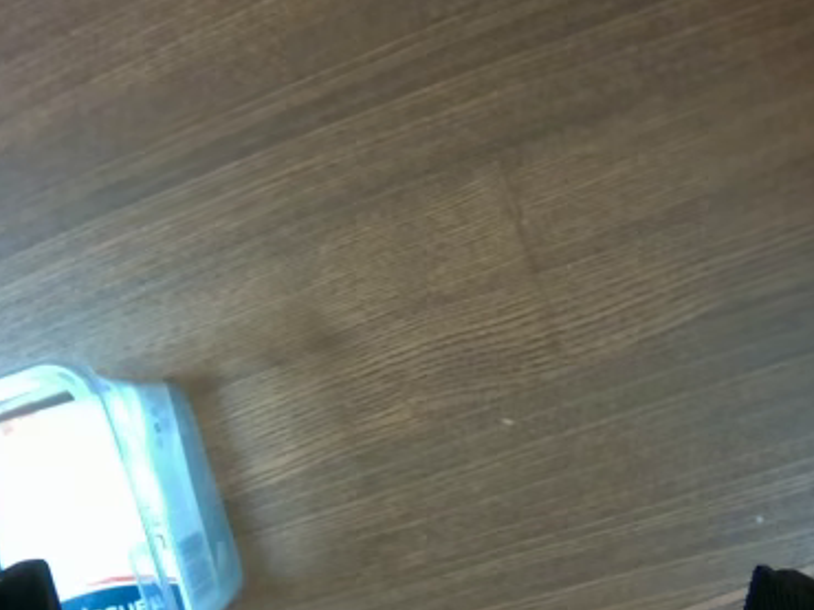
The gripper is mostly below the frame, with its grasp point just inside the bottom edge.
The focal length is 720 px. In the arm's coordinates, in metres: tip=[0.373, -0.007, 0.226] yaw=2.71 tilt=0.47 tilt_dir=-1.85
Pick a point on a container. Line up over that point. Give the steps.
Container: pixel (78, 445)
Spot straight below the gripper: (461, 428)
Offset right in the image ≈ -0.166 m
Offset up in the image ≈ -0.007 m
Image right, in the arm's axes = (cos(yaw), sin(yaw)) = (cos(2.71), sin(2.71)) = (-0.908, 0.418)
Image up, in the arm's axes = (-sin(yaw), cos(yaw)) = (-0.418, -0.908)
Move = offset right × image right + offset up × image up = -0.166 × (-0.908, 0.418) + (-0.007) × (-0.418, -0.908) = (0.154, -0.063) m
Target = tip + move = (0.373, -0.007) + (0.154, -0.063) = (0.527, -0.070) m
Length of the move = √(0.154² + (-0.063)²) = 0.166 m
Lined up already (within 0.02 m)? 0.166 ≥ 0.02, so no
